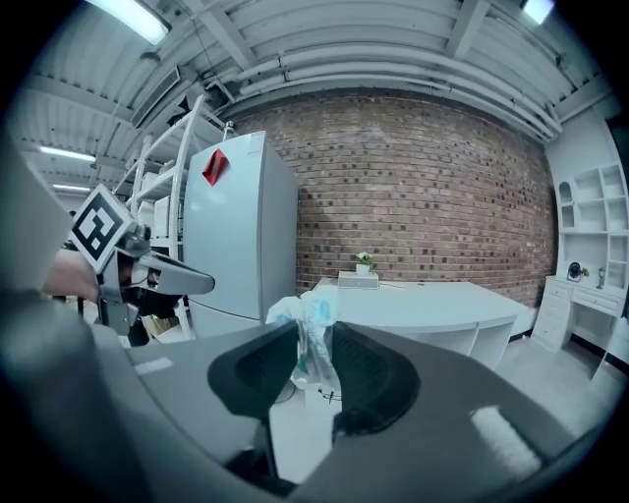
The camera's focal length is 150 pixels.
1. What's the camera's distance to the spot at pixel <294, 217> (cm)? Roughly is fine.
approx. 103 cm
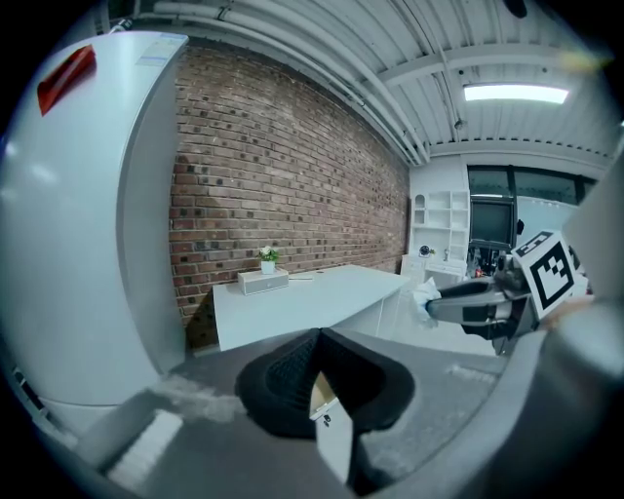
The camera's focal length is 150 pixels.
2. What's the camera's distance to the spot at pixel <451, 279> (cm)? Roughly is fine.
approx. 208 cm
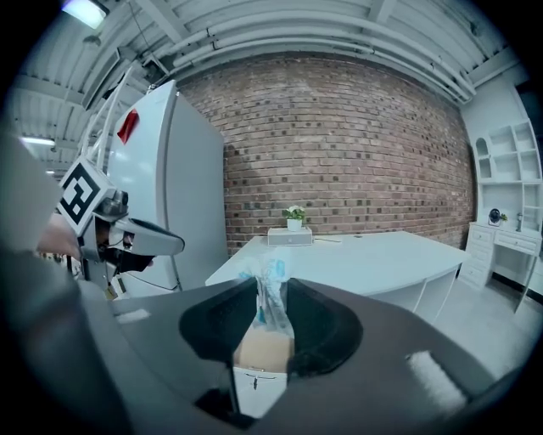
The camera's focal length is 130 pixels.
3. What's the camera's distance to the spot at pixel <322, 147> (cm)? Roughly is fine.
approx. 82 cm
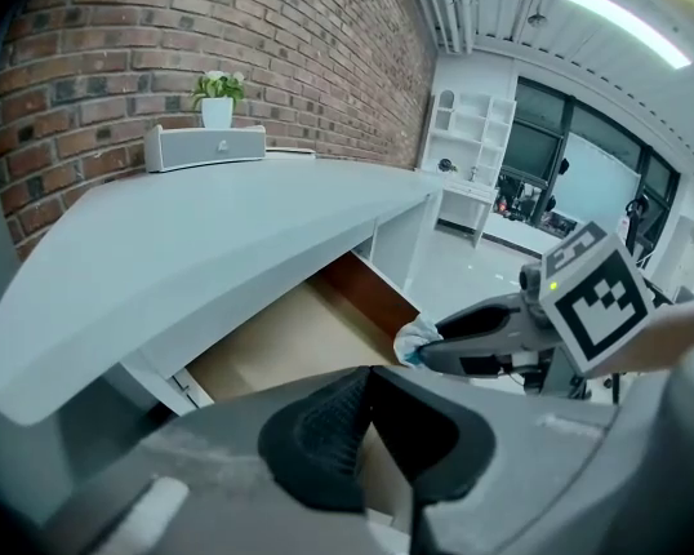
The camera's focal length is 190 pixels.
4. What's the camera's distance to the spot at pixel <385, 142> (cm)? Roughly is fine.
approx. 138 cm
